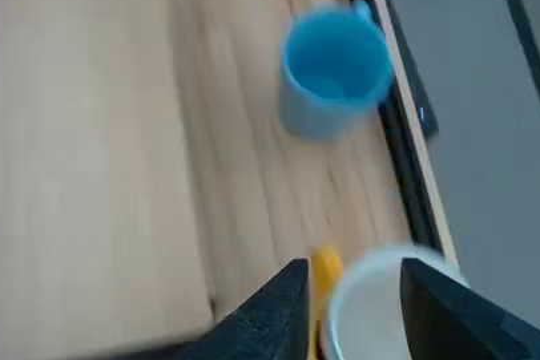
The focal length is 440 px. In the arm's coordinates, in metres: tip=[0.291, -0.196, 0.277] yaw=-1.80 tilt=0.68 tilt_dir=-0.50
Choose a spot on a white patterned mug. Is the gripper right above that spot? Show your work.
White patterned mug: at (369, 331)
Spot straight below the gripper: (286, 302)
Offset right in the picture ≈ 0.043 m
Offset up in the picture ≈ -0.016 m
Picture right, in the arm's axes = (cos(yaw), sin(yaw)) = (cos(-1.80), sin(-1.80)) = (-0.227, -0.974)
Picture up, in the arm's axes = (-sin(yaw), cos(yaw)) = (0.974, -0.227)
Move = offset right · picture right + offset up · picture up = 0.043 · (-0.227, -0.974) + (-0.016) · (0.974, -0.227) = (-0.025, -0.038) m
New position = tip + move = (0.291, -0.196) + (-0.025, -0.038) = (0.266, -0.234) m
Distance to move = √((-0.025)² + (-0.038)²) = 0.045 m
Lined up (within 0.02 m)? 0.045 ≥ 0.02, so no
